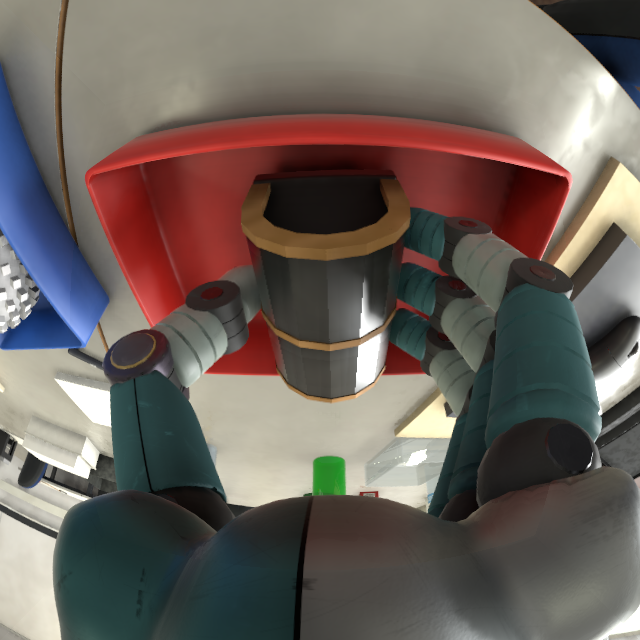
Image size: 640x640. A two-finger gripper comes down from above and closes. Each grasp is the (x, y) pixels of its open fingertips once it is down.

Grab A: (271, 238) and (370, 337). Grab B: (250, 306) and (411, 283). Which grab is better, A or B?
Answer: B

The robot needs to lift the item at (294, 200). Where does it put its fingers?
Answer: [[249, 305], [409, 301]]

